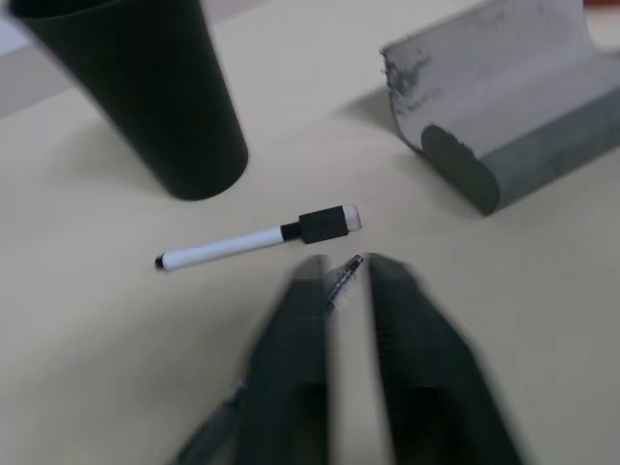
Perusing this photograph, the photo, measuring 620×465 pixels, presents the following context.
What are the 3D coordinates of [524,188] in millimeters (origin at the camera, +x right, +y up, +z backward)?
(99, 22, -179)

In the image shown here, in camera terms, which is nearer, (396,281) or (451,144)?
(396,281)

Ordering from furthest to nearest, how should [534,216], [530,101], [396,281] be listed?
[530,101], [534,216], [396,281]

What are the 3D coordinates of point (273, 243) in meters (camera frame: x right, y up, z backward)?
(-0.020, -0.004, -0.199)

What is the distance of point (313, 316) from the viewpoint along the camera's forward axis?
72 millimetres

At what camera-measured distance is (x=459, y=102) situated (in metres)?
0.234

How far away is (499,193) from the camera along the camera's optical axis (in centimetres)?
17.9

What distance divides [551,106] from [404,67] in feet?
0.286

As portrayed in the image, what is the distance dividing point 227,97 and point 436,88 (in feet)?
0.403

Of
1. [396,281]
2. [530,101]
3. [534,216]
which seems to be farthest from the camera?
[530,101]

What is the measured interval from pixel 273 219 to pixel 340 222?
0.039 m

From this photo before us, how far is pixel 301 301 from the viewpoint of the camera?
76mm

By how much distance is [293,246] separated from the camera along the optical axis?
0.196 m

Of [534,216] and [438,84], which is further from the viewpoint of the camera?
[438,84]

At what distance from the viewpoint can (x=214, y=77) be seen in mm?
194

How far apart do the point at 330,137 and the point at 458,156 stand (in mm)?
83

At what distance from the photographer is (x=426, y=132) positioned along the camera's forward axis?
8.46 inches

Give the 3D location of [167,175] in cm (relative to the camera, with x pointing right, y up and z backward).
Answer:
(-8.5, 3.5, -22.6)

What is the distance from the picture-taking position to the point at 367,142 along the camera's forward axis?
0.768 ft

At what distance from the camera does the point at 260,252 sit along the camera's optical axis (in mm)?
197

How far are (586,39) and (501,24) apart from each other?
0.069 meters

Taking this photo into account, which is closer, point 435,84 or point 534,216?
point 534,216
